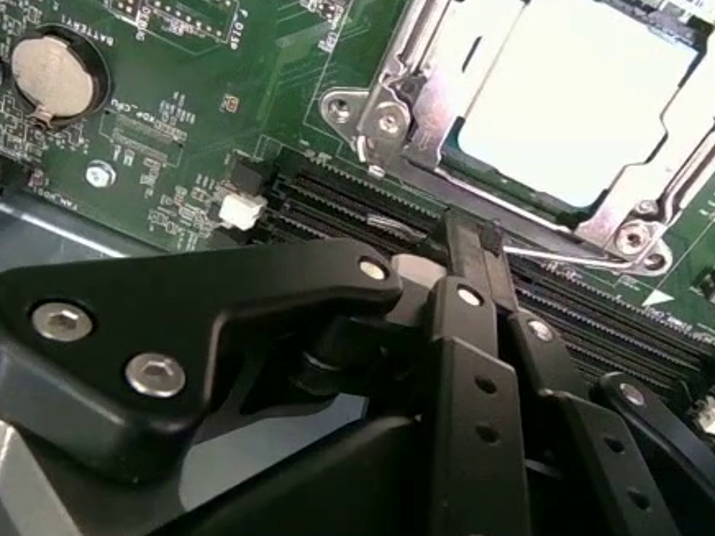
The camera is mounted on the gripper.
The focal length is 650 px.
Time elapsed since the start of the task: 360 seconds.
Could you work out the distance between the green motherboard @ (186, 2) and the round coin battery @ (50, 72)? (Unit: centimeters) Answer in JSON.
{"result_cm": 3.8}
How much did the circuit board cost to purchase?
The photo cannot show that.
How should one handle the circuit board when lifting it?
By its edges, with antistatic precautions.
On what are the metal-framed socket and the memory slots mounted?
They are mounted on a green printed circuit board.
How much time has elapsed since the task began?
A total of 360 seconds has elapsed since the task began.
